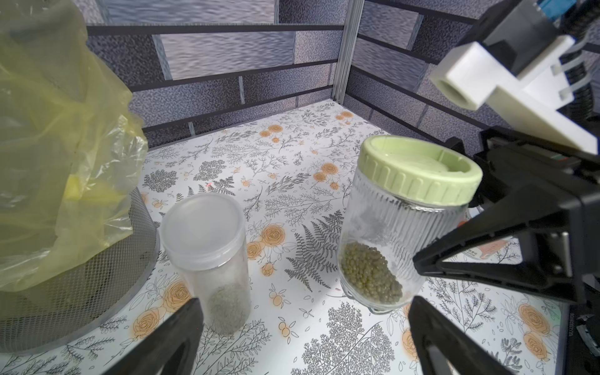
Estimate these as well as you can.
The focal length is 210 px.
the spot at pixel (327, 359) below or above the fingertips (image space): below
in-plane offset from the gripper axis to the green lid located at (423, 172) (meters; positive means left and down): (-0.070, -0.039)
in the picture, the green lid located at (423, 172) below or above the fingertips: above
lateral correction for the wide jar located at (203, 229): left
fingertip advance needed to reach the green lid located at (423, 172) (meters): 0.050
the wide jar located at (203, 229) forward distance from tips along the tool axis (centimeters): 5.4
